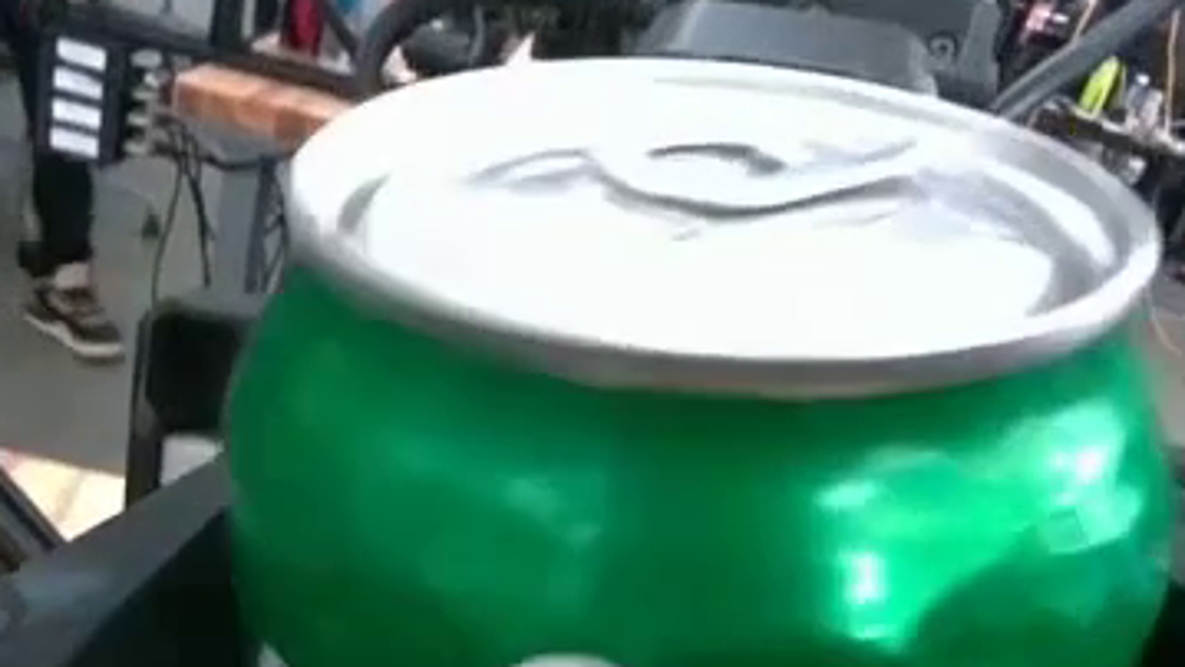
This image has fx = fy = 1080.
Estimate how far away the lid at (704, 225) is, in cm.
6.4
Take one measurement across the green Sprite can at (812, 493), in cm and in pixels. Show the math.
Real size ≈ 5.7 cm
Endpoints: (239, 493), (1170, 493)
Apparent size = 1170 - 239 = 931 px
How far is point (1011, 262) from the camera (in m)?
0.064
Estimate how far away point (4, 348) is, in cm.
217.2
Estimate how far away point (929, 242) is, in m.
0.065
